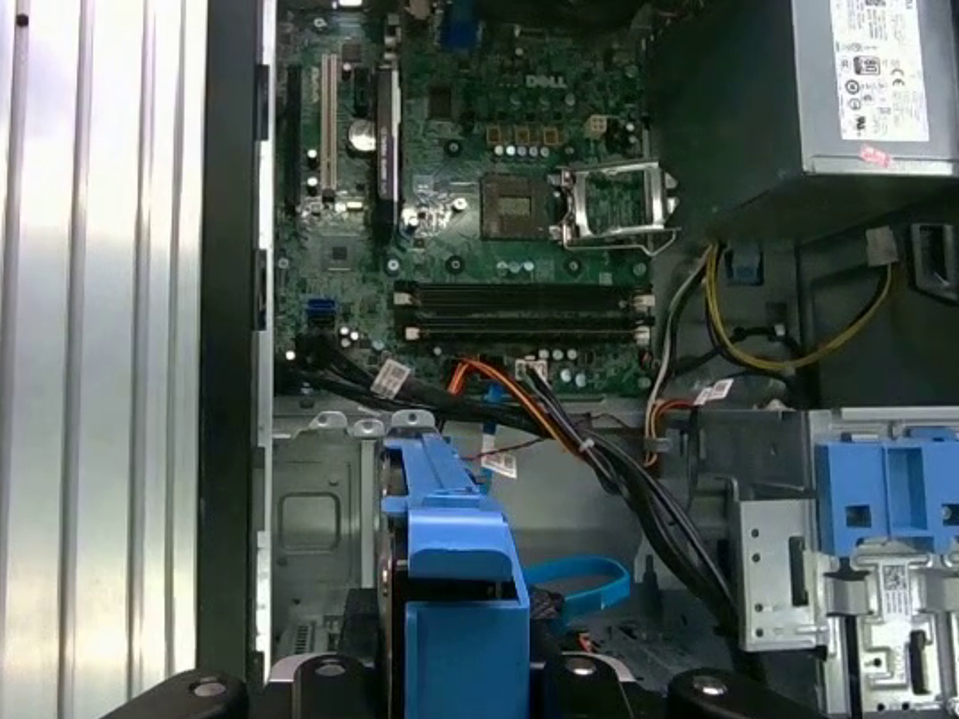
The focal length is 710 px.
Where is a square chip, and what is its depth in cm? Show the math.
Pixel: (514, 201)
Edges: (482, 206), (551, 206)
Apparent size = 551 - 482 = 69 px
Real size ≈ 4.4 cm
Distance from the camera = focal length × real size / apparent size = 710 × 4.4 / 69 = 45.3 cm
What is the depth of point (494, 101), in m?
0.45
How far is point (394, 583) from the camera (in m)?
0.12
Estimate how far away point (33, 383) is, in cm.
42.7
